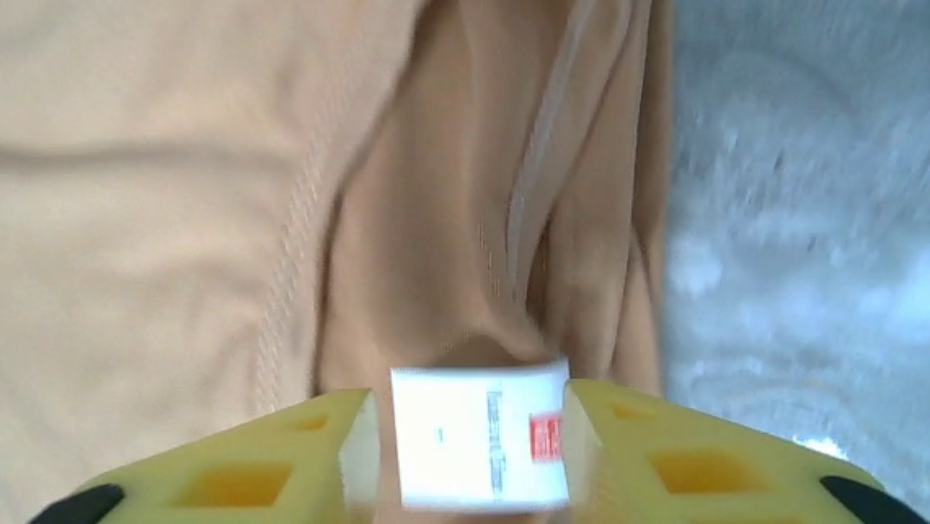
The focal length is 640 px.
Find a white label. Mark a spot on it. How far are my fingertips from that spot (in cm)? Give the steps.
Where the fingertips would meet: pixel (469, 413), depth ≈ 9.3 cm
White label: pixel (477, 433), depth ≈ 11.5 cm
Forward = object depth − fingertip depth = 11.5 − 9.3 = 2.2 cm
Right of the fingertips ≈ 0.2 cm
Down from the fingertips ≈ 1.2 cm
Total distance = √(forward² + right² + down²) = √(2.2² + 0.2² + 1.2²) = 2.5 cm
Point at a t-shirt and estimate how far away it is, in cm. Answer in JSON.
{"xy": [183, 106], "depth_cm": 13.0}
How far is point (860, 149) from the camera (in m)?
0.13
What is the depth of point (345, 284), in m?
0.12
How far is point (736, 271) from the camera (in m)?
0.14
